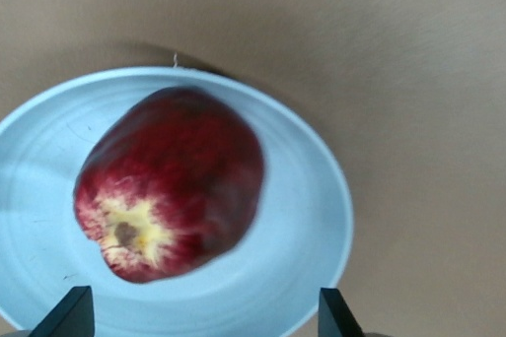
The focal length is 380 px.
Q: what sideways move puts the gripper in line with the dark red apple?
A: left: 1.0 cm
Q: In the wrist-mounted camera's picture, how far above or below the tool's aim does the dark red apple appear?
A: up: 5.9 cm
